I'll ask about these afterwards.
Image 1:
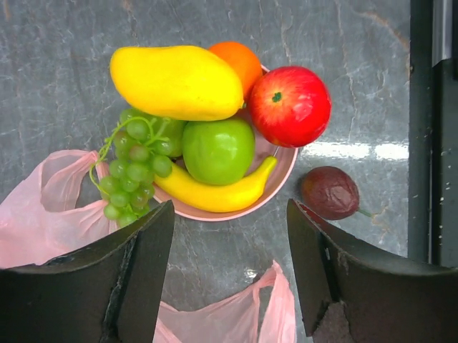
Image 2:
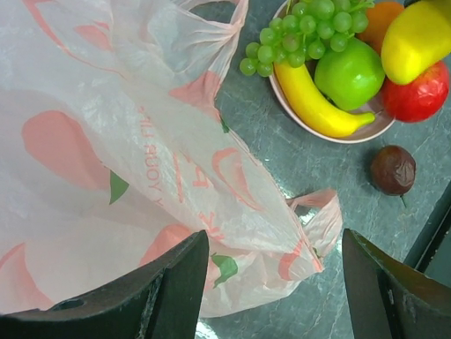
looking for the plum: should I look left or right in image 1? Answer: right
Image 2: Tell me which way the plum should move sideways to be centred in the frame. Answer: left
